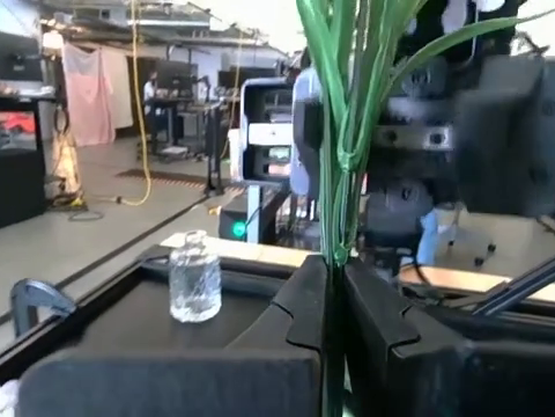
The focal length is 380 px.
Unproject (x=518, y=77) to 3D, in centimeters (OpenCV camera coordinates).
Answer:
(8.6, -4.7, 12.9)

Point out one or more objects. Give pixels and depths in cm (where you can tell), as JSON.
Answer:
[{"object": "clamp", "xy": [36, 304], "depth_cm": 47.2}, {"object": "clear glass vase", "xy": [194, 278]}]

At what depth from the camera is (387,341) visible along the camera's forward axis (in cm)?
6.0

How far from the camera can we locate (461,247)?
2.924m

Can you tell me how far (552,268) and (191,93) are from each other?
4.954 meters

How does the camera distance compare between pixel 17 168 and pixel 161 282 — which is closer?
pixel 161 282

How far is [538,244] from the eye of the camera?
9.988 feet

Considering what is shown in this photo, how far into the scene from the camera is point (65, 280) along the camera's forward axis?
2.287m

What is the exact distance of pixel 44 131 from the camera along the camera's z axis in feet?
12.069

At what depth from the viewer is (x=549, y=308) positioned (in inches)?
19.90

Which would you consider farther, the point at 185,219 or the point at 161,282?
the point at 185,219

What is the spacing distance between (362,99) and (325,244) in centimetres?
3.9

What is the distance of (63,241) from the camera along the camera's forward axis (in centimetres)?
283.0

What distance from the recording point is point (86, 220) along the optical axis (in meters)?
3.273

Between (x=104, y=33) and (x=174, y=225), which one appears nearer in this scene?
(x=174, y=225)

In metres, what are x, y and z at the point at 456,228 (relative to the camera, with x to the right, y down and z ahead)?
(1.582, 0.179, 3.223)

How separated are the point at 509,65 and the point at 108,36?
218.95 inches

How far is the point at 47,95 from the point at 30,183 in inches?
36.52
